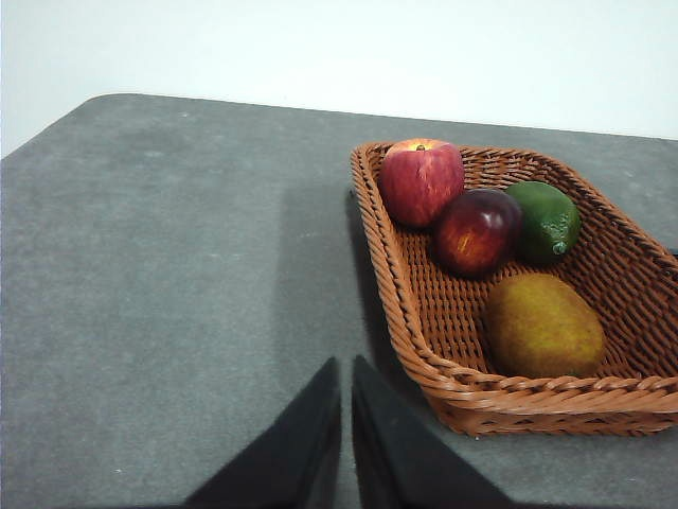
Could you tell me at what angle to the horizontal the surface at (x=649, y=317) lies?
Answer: About 68°.
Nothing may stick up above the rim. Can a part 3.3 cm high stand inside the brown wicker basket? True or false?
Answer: True.
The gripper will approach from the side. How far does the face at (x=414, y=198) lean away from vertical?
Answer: About 1°.
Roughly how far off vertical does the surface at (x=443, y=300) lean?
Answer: About 89°.
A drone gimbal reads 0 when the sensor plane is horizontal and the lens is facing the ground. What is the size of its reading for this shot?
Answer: About 57°.
